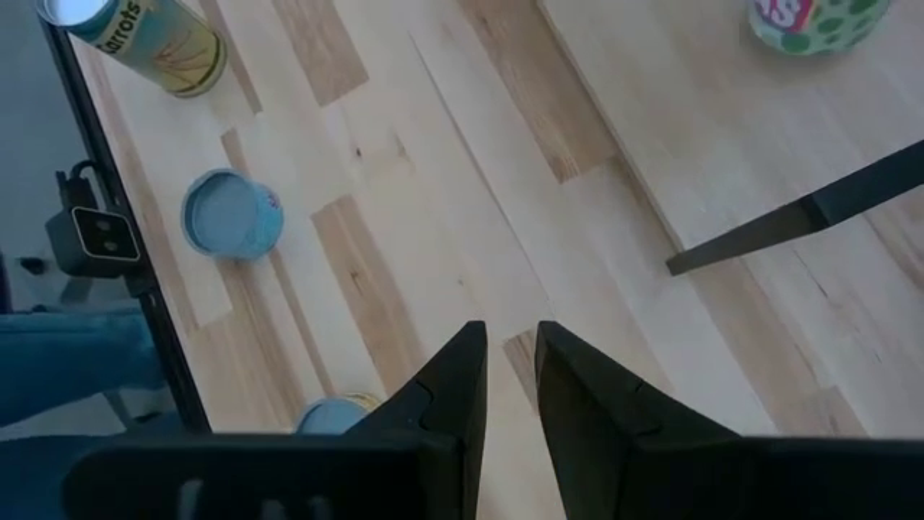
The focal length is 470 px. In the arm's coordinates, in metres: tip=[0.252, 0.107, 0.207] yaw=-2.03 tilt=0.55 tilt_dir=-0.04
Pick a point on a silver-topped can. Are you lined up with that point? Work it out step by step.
Silver-topped can: pixel (149, 33)
Where the gripper would land: (563, 336)
Offset right in the image ≈ -0.281 m
Offset up in the image ≈ 0.211 m
Image right, in the arm's axes = (cos(yaw), sin(yaw)) = (cos(-2.03), sin(-2.03)) = (-0.443, -0.896)
Image up, in the arm's axes = (-sin(yaw), cos(yaw)) = (0.896, -0.443)
Move = offset right × image right + offset up × image up = -0.281 × (-0.443, -0.896) + 0.211 × (0.896, -0.443) = (0.314, 0.158) m
Target = tip + move = (0.252, 0.107) + (0.314, 0.158) = (0.566, 0.265) m
Distance to move = √(0.314² + 0.158²) = 0.352 m
Lined up (within 0.02 m)? 0.352 ≥ 0.02, so no
